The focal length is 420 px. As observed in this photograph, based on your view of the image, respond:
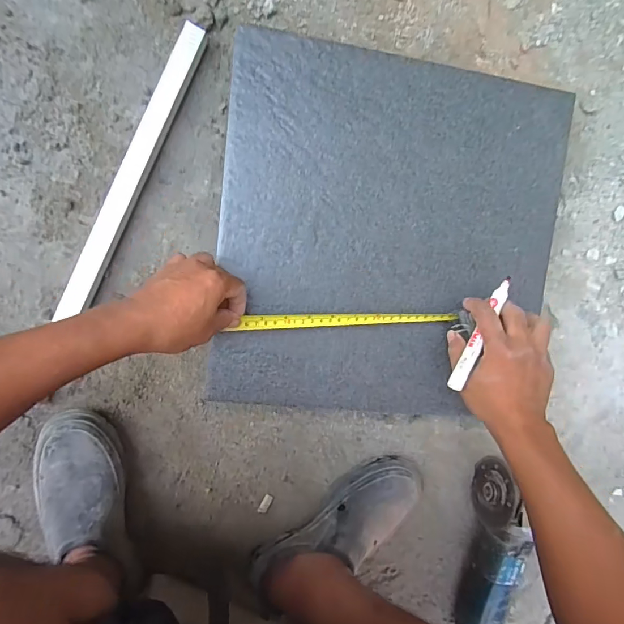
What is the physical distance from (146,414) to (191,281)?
0.263 metres

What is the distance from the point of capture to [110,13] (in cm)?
52.0

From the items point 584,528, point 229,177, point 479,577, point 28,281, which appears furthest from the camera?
point 479,577

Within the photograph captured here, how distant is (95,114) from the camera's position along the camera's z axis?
1.708ft

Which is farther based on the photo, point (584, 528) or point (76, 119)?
point (76, 119)

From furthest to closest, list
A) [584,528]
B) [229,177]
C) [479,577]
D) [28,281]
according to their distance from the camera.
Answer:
[479,577], [28,281], [229,177], [584,528]

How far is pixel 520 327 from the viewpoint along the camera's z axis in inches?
17.08

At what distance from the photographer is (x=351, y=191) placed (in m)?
0.481

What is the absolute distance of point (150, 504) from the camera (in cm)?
54.8

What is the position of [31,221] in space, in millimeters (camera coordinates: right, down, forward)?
(-337, -108, 510)

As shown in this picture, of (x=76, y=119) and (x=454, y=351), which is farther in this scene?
(x=76, y=119)

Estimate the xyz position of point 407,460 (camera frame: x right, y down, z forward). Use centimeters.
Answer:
(13.3, 20.8, 57.8)

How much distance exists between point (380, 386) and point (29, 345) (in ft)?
1.171

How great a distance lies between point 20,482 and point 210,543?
0.255 meters

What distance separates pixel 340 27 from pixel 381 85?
5.92 inches

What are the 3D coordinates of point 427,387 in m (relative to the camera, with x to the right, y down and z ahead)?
(0.140, 0.093, 0.510)

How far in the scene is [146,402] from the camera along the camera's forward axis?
0.537 m

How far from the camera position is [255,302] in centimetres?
46.9

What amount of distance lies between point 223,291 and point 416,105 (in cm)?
31.3

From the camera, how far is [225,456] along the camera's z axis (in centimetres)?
56.1

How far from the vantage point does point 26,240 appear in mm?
509

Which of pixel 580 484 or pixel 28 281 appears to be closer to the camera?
pixel 580 484

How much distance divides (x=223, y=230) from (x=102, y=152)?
20.3cm
